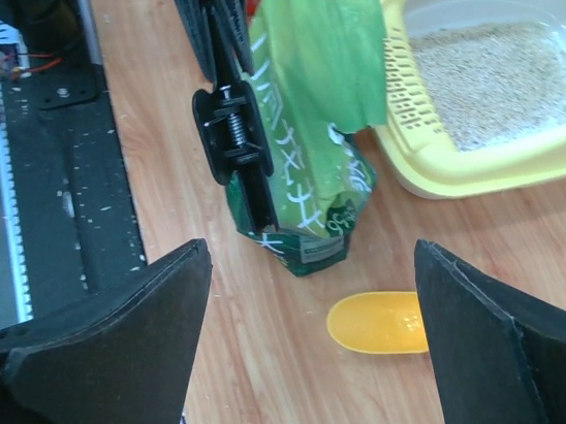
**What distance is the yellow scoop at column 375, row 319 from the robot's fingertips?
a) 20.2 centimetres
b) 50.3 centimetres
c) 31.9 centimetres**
c

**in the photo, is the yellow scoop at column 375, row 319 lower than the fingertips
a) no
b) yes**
b

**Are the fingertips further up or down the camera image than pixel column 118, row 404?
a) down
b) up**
b

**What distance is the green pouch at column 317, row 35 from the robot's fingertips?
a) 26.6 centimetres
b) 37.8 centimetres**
a

